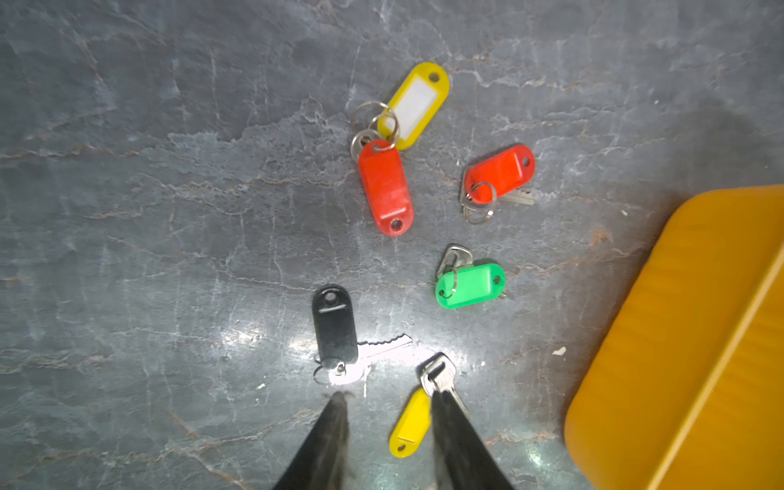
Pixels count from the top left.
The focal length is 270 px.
Question: from the fingertips, is the yellow tag at (420, 96) under 200 mm away
(Y/N)
Answer: Y

Question: Tell me the horizontal and vertical moves to align the end effector with the red-tagged key at (507, 169). Measure in mm. Just the number. Count right and down as positive.
Answer: (+71, -53)

Question: Compute the distance along the gripper's forward axis from the finger tips to the red-tagged key at (507, 169). Measure in mm. Just the number.
Answer: 104

